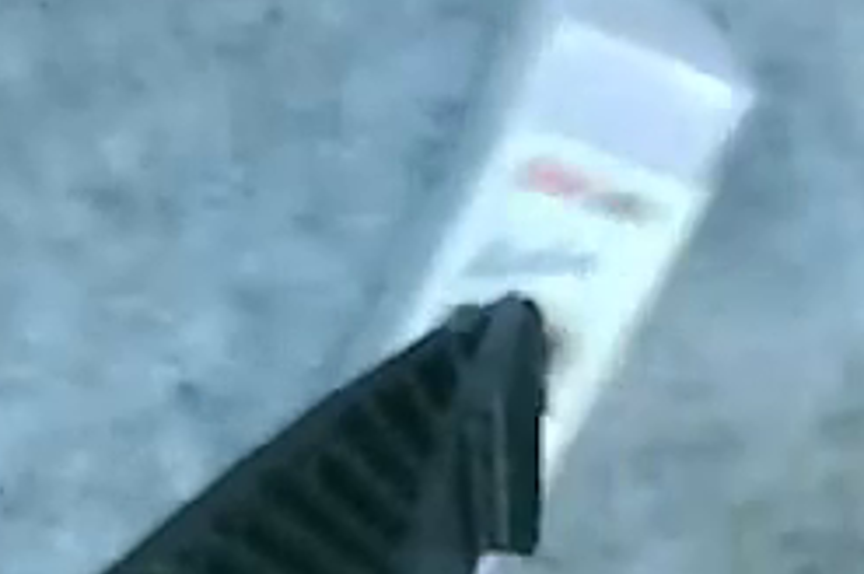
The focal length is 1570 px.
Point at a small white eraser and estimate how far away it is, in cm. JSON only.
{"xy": [613, 103], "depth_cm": 12.0}
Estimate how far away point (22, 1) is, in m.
0.126
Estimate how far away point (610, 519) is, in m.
0.144
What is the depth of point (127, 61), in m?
0.127
